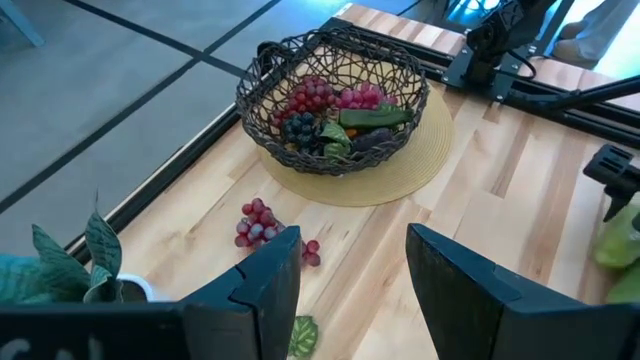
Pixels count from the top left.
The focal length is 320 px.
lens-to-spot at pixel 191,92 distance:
1.97 metres.
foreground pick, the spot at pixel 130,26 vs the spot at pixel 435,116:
The spot at pixel 435,116.
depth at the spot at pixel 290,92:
0.64 metres.
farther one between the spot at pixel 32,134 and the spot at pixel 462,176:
The spot at pixel 32,134.
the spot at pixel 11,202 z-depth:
1.57 metres.
